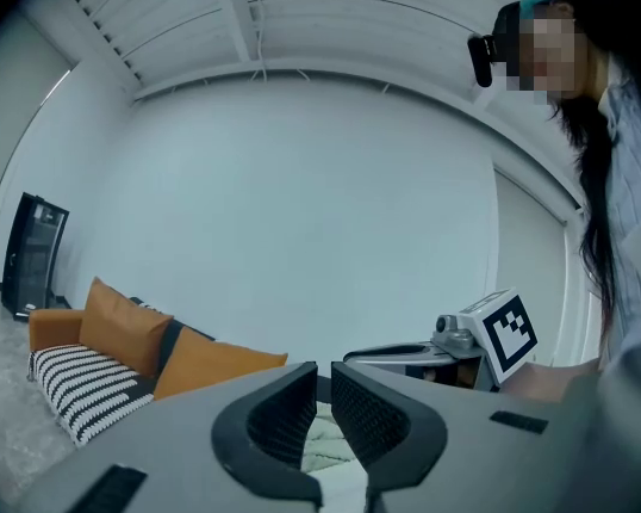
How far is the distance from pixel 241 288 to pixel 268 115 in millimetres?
1206

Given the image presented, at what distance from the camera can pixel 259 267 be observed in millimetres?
885

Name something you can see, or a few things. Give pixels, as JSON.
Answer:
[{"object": "pillows", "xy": [122, 319]}]

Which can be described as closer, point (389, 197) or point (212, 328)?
point (212, 328)

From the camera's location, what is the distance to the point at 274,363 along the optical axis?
0.658 m

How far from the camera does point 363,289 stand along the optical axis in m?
0.847

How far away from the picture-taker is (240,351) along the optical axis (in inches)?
26.79

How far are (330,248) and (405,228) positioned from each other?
16.38 inches

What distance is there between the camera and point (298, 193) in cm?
96.5

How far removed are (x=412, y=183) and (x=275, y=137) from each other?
89.4cm

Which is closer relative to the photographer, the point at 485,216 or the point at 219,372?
the point at 219,372

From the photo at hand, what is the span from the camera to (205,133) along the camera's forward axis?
3.677 feet

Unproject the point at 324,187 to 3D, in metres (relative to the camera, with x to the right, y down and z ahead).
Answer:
(0.022, -0.376, 0.966)

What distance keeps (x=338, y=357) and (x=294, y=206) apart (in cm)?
79.6

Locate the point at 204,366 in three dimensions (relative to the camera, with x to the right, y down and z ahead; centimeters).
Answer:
(-47.7, 43.7, 58.2)

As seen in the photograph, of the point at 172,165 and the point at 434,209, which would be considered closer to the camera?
the point at 434,209

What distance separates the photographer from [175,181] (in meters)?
1.035

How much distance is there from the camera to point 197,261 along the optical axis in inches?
35.58
